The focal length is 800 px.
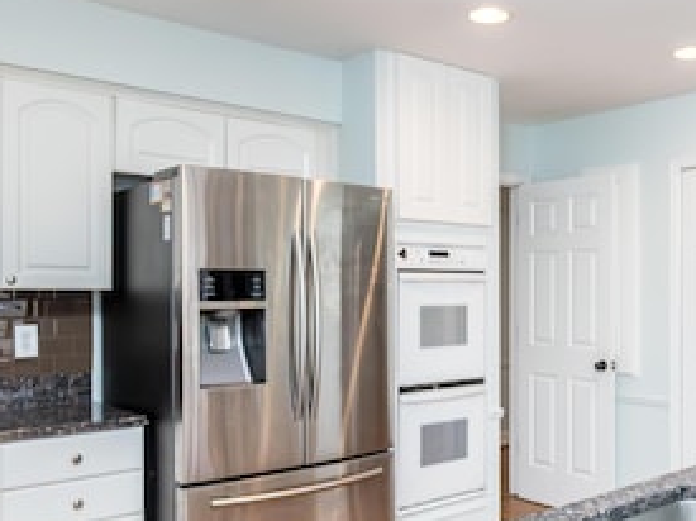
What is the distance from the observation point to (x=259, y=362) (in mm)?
2864

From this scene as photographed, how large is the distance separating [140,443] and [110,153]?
1071 mm

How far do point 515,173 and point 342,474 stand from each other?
2.55 meters

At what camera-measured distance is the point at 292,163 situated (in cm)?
358

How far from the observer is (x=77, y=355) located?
10.7 feet

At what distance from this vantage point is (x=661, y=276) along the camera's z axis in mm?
4098

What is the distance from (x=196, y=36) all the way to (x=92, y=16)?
1.29 ft

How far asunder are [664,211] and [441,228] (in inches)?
52.7

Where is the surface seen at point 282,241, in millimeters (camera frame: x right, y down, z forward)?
(-215, -63, 2905)

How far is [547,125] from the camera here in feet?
15.8

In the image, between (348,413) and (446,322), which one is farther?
(446,322)

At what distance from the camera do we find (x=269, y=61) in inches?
139

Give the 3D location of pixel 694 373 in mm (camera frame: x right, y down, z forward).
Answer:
(1807, 586, 3899)

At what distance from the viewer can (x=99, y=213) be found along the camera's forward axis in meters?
3.09

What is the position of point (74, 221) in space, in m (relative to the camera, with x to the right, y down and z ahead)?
(-0.94, -0.13, 3.05)

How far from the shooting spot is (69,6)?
3.08 meters

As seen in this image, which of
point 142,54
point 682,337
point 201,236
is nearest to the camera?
point 201,236

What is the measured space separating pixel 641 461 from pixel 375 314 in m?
2.01

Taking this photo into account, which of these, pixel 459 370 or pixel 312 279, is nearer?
pixel 312 279

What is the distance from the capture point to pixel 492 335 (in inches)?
149

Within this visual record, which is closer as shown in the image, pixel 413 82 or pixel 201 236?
pixel 201 236

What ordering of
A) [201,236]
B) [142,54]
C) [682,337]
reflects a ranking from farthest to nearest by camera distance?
[682,337]
[142,54]
[201,236]

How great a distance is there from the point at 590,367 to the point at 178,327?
8.46 ft
